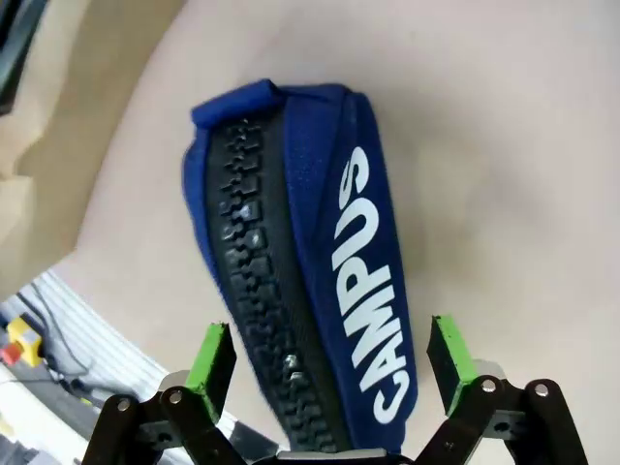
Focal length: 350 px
Guess how far the surface at (398,272) is from the lens. (Unit: centimetres) 18.0 cm.
Guess how far the pouch @ (329,351) is from the lens. (Unit: centimetres) 12.1 cm.
Guess how far the surface at (91,91) is from the lens. (Unit: centimetres) 13.8 cm.
Guess how far the surface at (449,277) is from the lens. (Unit: centimetres) 18.4 cm.
Guess how far the surface at (312,202) is from the lens. (Unit: centimetres) 10.7 cm.
Guess how far the surface at (575,229) is from the lens. (Unit: centimetres) 15.6 cm.
Next, the distance between the pouch @ (329,351) and the surface at (575,229). (Unit: centimetres) 15.1 cm.
What depth does the camera see the surface at (408,18) at? (Unit: centimetres) 13.7 cm.
